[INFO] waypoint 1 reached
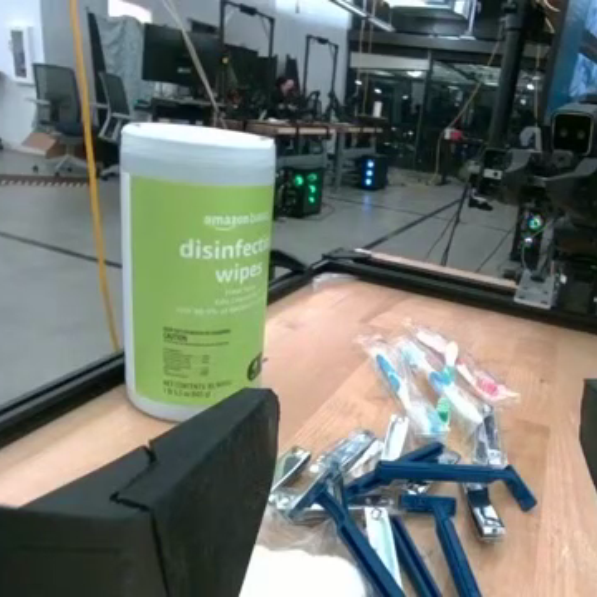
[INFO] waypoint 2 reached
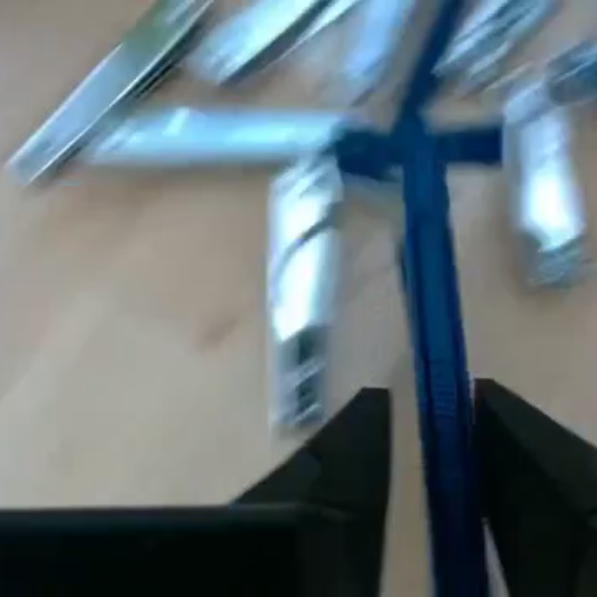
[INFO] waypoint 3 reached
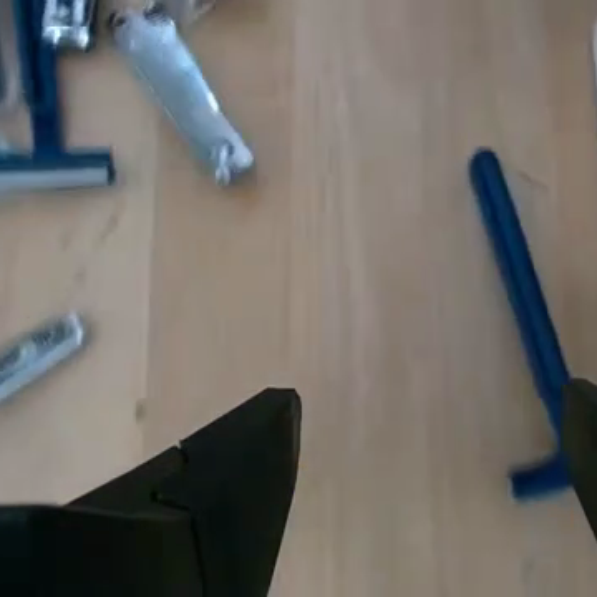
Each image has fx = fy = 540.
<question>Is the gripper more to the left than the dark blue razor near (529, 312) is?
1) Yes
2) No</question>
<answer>1)</answer>
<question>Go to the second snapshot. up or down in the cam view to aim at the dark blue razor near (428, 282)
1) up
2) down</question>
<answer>1)</answer>
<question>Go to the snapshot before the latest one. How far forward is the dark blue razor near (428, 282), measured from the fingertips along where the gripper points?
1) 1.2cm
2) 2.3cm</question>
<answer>1)</answer>
